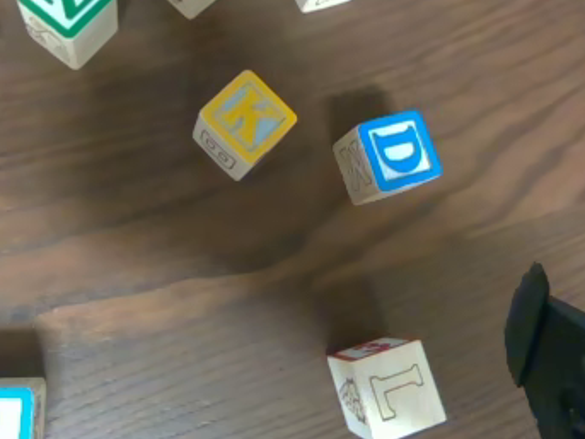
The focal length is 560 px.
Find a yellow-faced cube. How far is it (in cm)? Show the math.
Pixel: (246, 122)
Opposite edges: (211, 154), (272, 93)
Size in pixels = √((272 − 211)² + (154 − 93)²) = 86 px
Real size ≈ 3.7 cm
Depth = focal length × real size / size in pixels = 560 × 3.7 / 86 = 24.1 cm
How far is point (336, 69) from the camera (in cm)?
27.3
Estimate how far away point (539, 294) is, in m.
0.086
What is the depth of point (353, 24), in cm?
28.2
